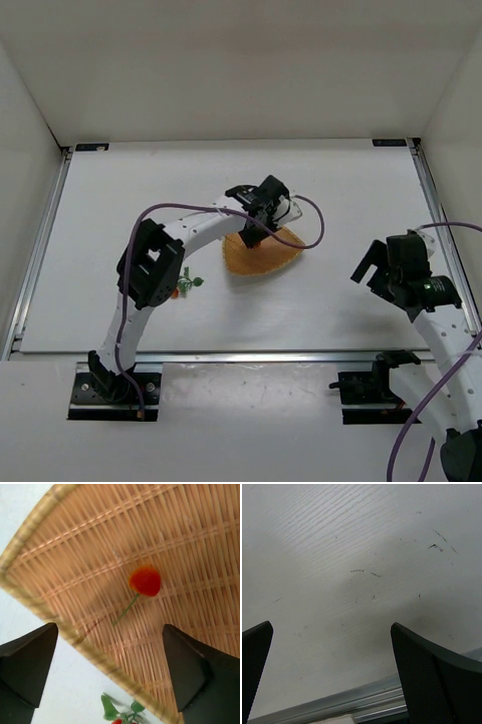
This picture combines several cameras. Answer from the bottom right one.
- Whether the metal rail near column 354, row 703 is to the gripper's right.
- Yes.
